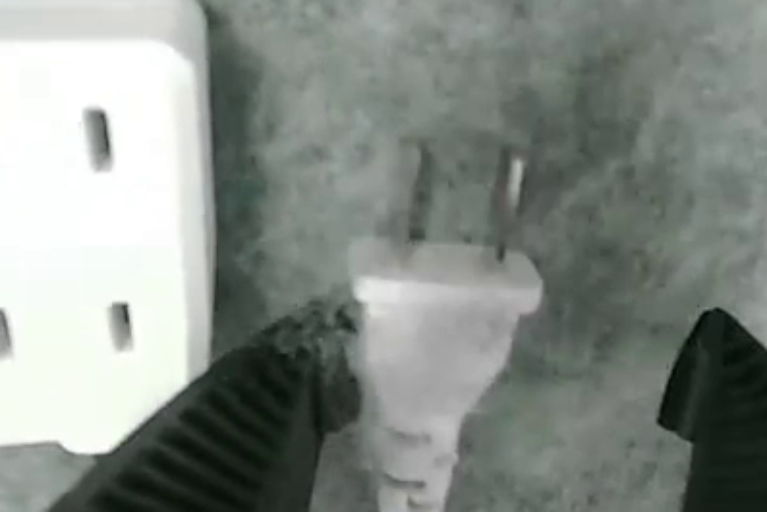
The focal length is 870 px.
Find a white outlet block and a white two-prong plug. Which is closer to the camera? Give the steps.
White outlet block: pixel (31, 116), depth ≈ 8.6 cm
White two-prong plug: pixel (445, 308), depth ≈ 10.8 cm
Comparison: 8.6 < 10.8
Closer: white outlet block
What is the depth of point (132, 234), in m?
0.094
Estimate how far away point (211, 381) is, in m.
0.103
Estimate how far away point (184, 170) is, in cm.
9.2
